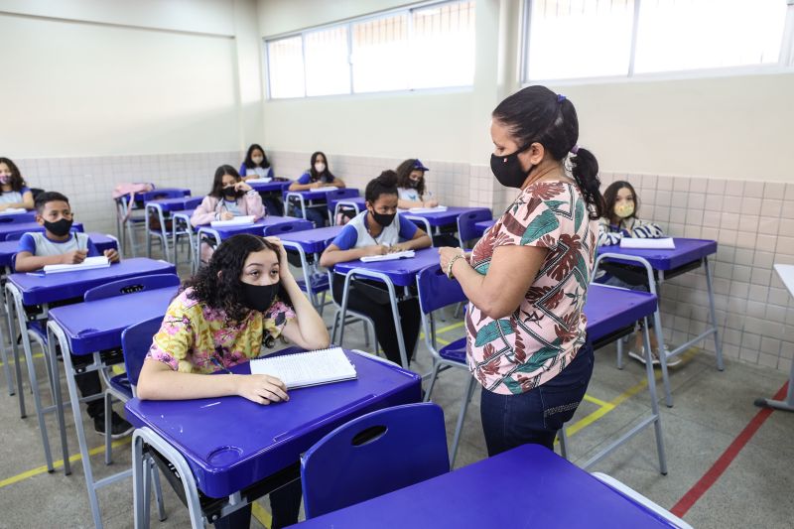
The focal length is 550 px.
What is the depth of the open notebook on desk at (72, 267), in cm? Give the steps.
Edges: (42, 269), (109, 261)
Physical size ≈ 35.0 cm
Size in the image = √((109 − 42)² + (269 − 261)²) = 67 px
Depth = focal length × physical size ÷ size in the image = 550 × 35.0 ÷ 67 = 287.3 cm
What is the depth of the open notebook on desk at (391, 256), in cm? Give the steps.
Edges: (360, 260), (415, 253)
Physical size ≈ 30.1 cm
Size in the image = √((415 − 360)² + (260 − 253)²) = 55 px
Depth = focal length × physical size ÷ size in the image = 550 × 30.1 ÷ 55 = 301.0 cm
